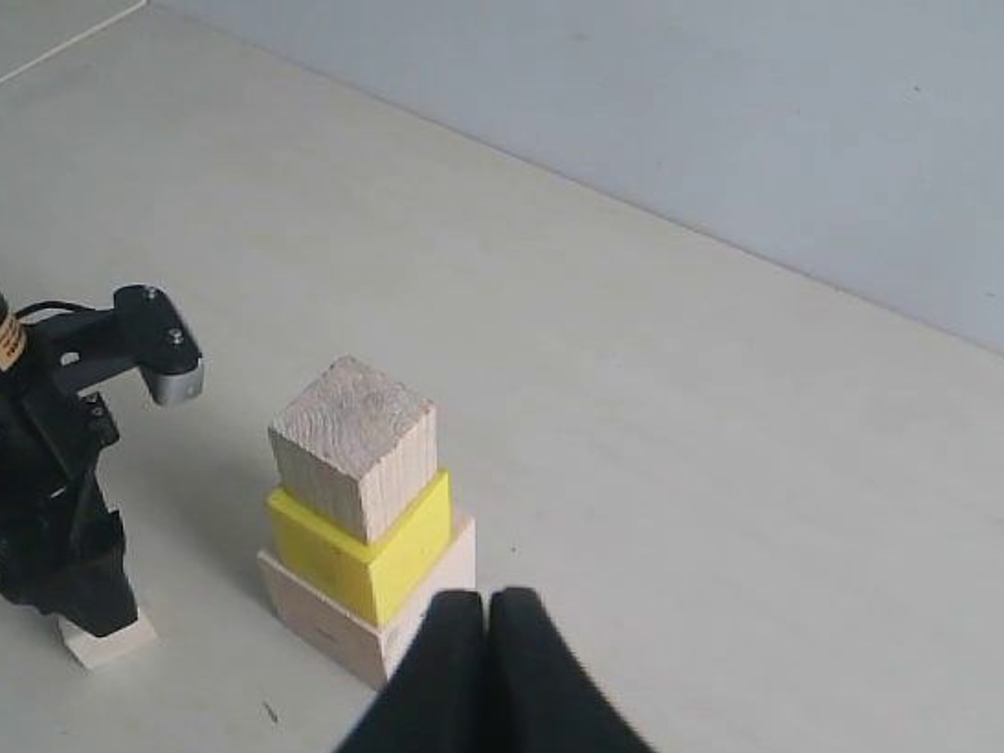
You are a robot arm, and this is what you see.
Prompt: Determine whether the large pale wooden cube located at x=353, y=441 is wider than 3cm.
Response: yes

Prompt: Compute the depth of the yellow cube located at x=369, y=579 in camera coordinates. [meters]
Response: approximately 0.394m

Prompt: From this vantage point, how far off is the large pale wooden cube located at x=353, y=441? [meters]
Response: approximately 0.361m

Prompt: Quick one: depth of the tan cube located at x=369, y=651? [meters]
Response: approximately 0.457m

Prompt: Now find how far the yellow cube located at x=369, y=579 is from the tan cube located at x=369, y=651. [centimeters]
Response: approximately 8.0cm

